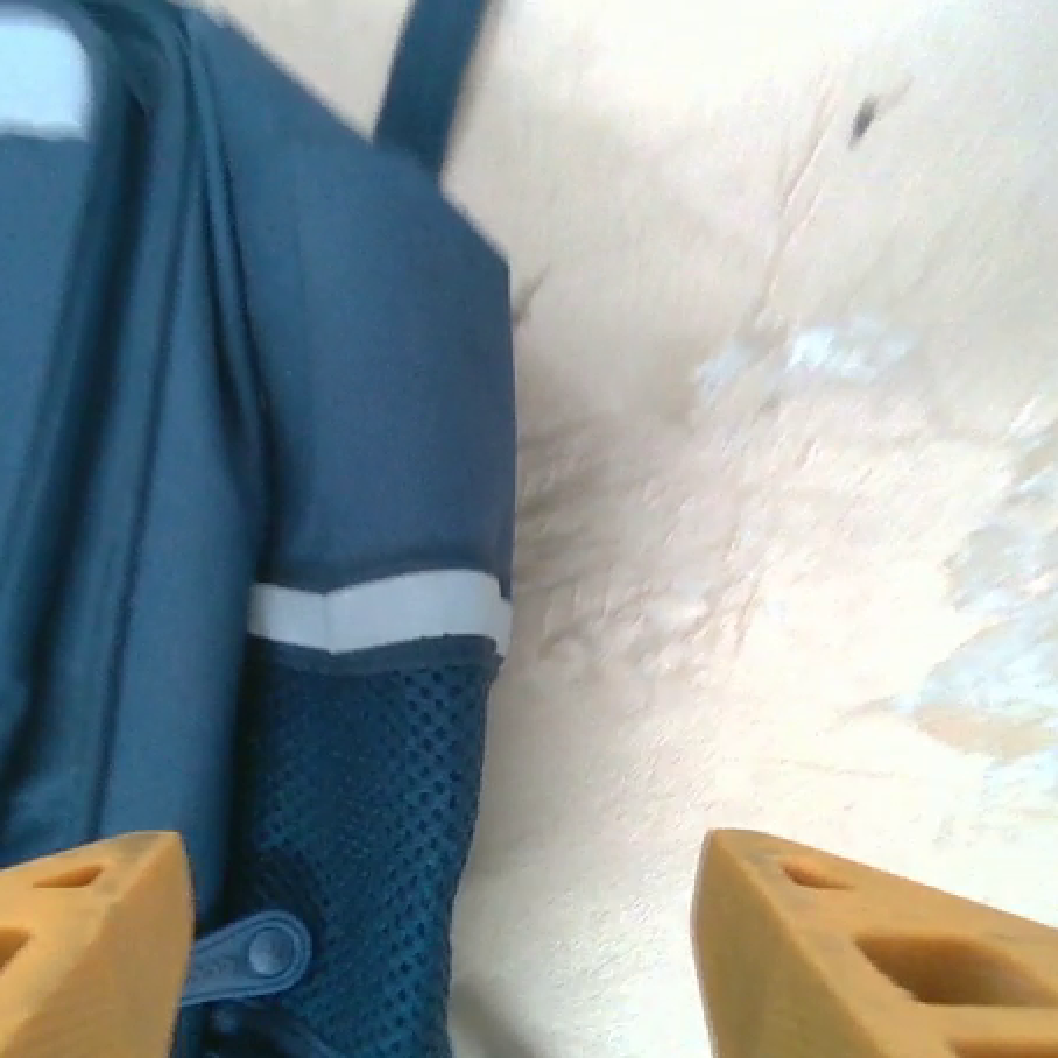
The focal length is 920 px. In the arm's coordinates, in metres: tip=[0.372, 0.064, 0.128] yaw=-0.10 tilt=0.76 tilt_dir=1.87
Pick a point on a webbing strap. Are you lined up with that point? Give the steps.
Webbing strap: at (429, 66)
Where the gripper would land if it went straight down: (630, 810)
Offset right in the picture ≈ -0.045 m
Offset up in the picture ≈ 0.197 m
Picture right, in the arm's axes = (cos(yaw), sin(yaw)) = (cos(-0.10), sin(-0.10)) = (0.995, -0.100)
Picture up, in the arm's axes = (-sin(yaw), cos(yaw)) = (0.100, 0.995)
Move = offset right * picture right + offset up * picture up = -0.045 * (0.995, -0.100) + 0.197 * (0.100, 0.995) = (-0.025, 0.201) m
New position = tip + move = (0.372, 0.064) + (-0.025, 0.201) = (0.347, 0.265) m
Length of the move = sqrt((-0.025)^2 + 0.201^2) = 0.203 m
Lined up (within 0.02 m)? 0.203 >= 0.02, so no
